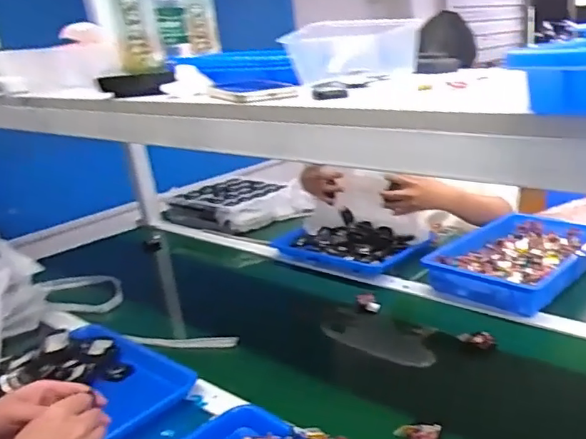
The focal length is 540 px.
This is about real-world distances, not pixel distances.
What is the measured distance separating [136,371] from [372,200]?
1.952 feet

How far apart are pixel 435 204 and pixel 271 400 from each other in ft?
1.68

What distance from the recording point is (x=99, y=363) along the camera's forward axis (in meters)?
0.91

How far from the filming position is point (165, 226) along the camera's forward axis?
1.61 m

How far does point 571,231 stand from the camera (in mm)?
1072

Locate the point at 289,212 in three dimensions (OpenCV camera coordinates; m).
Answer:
(0.002, -0.017, 1.498)

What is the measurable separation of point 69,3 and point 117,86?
952 millimetres

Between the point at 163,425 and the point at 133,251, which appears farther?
the point at 133,251

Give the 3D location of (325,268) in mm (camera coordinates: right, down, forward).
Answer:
(79, 109, 1195)

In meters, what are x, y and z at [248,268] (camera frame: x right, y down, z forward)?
(-0.106, 0.133, 1.485)

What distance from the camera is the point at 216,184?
5.395 ft

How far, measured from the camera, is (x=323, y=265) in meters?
1.19

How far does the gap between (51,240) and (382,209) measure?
961mm

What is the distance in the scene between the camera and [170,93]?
0.69m

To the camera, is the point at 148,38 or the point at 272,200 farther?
the point at 272,200

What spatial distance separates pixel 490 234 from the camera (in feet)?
3.66

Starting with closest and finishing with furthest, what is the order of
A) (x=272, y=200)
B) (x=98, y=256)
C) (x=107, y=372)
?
(x=107, y=372)
(x=272, y=200)
(x=98, y=256)

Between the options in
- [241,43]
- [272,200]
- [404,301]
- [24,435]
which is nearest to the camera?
[24,435]

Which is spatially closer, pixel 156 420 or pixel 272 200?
pixel 156 420

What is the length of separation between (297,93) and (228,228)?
0.82 metres

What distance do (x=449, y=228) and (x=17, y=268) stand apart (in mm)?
899

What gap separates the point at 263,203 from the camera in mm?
1473

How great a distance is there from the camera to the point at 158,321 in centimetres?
170.5
